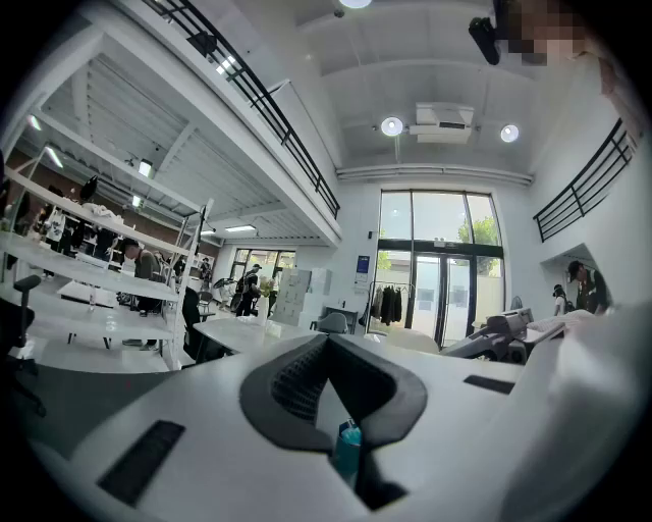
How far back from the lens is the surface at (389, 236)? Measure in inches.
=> 160.8
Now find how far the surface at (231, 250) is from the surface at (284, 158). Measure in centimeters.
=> 495.4
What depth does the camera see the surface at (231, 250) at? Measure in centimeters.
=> 556.7
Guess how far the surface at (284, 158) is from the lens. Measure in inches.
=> 74.3
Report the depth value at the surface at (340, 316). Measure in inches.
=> 87.1
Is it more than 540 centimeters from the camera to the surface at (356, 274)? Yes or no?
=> no
